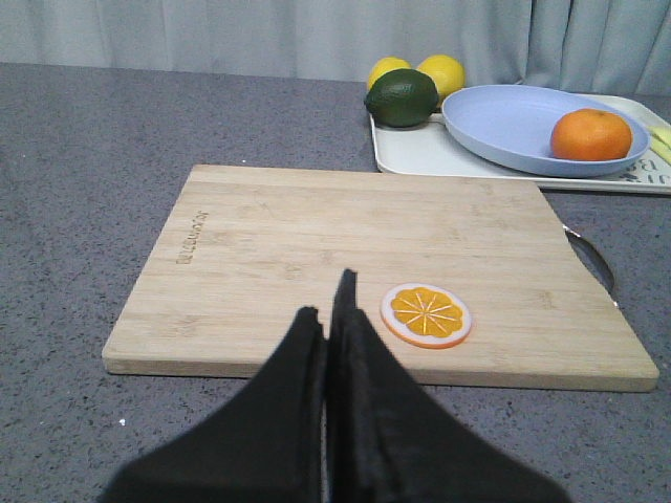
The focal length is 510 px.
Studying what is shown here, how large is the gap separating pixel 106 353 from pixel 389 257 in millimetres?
200

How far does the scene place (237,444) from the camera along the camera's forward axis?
6.5 centimetres

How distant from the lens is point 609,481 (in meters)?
0.27

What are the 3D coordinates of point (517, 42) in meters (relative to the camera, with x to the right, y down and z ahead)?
(0.258, -0.265, 0.738)

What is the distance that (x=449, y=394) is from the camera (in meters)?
0.30

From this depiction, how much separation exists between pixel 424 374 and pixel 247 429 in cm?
25.0

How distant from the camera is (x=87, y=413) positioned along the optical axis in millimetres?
281

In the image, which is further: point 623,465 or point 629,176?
point 629,176

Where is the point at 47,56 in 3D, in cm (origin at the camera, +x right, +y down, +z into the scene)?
(-41.6, -24.8, 74.7)

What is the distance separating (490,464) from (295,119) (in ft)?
1.98

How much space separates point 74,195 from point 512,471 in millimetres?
480

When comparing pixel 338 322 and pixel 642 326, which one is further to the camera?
pixel 642 326

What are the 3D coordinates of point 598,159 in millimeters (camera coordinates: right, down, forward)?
(258, -67, 510)

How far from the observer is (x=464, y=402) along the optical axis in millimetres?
301

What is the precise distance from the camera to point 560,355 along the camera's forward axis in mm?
315

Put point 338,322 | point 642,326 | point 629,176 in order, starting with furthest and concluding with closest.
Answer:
1. point 629,176
2. point 642,326
3. point 338,322

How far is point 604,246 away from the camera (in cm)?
44.1

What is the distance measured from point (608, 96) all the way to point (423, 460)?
79.0cm

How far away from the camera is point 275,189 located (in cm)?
45.9

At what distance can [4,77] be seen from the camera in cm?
70.6

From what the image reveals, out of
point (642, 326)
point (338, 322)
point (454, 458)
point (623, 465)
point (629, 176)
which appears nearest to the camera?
point (454, 458)

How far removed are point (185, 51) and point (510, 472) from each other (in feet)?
2.55

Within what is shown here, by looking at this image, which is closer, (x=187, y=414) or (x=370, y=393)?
(x=370, y=393)
